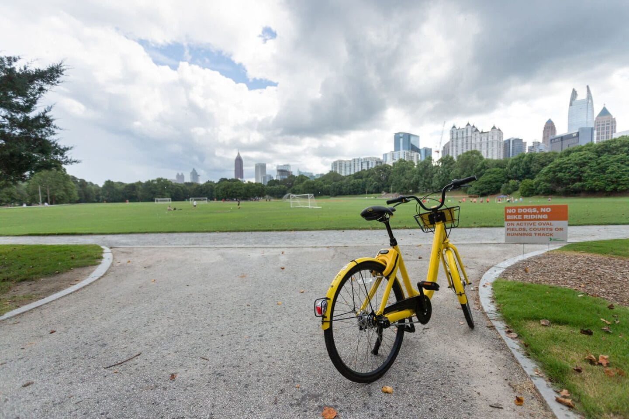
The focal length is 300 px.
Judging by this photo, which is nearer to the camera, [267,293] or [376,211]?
[376,211]

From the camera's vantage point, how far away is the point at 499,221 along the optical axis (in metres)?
14.3

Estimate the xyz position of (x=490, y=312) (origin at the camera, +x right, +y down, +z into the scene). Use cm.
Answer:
(225, 131, 379)

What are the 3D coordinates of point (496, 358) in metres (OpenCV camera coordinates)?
(1.71, 1.40, 2.79)

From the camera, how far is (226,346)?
10.4 ft

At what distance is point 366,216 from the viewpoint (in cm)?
271

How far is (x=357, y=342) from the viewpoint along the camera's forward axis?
2.87 m

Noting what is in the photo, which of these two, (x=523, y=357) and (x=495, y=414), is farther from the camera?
(x=523, y=357)

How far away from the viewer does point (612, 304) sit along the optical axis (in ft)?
12.1

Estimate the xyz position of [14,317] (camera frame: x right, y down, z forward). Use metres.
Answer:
(-4.14, 1.50, 4.10)

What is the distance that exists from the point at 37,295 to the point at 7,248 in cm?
677

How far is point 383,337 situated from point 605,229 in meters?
13.1

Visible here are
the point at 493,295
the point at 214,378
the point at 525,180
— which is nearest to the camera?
the point at 214,378

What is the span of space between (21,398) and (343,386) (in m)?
2.59

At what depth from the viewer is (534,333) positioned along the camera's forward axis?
309 centimetres

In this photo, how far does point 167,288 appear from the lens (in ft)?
17.5

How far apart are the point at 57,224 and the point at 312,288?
22.3 metres

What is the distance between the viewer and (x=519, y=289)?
175 inches

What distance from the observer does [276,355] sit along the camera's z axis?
2971mm

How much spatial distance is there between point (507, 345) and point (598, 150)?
76205 millimetres

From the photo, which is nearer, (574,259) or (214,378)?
(214,378)

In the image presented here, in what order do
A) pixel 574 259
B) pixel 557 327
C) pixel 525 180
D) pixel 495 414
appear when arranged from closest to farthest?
pixel 495 414 < pixel 557 327 < pixel 574 259 < pixel 525 180

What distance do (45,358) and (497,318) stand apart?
16.4ft
